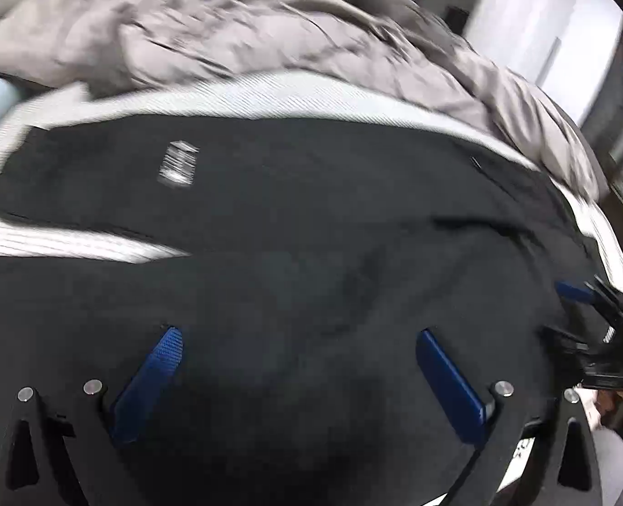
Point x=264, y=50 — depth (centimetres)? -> 49.0 centimetres
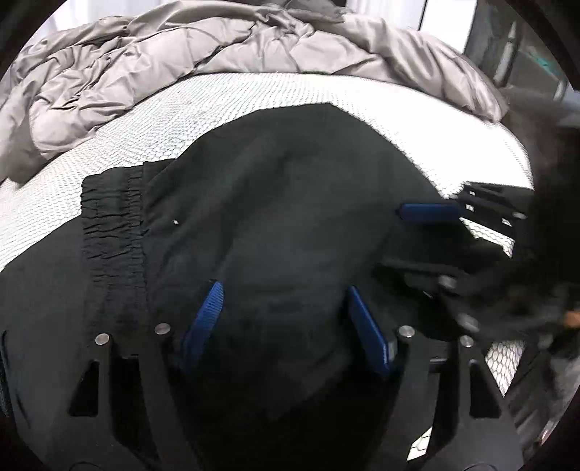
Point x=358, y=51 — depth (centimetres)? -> 44.9 centimetres
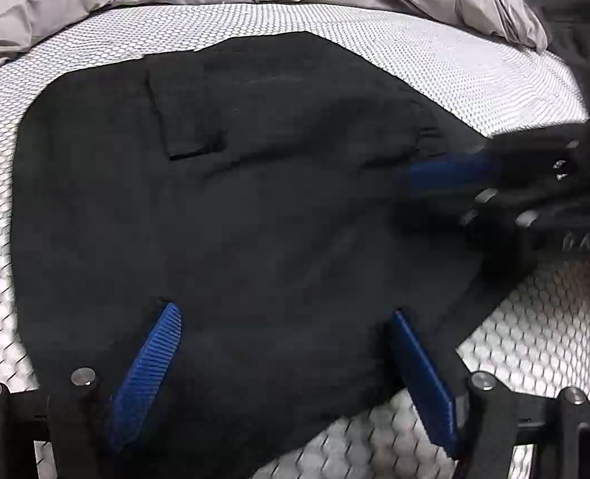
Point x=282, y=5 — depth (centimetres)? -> 53.4 centimetres
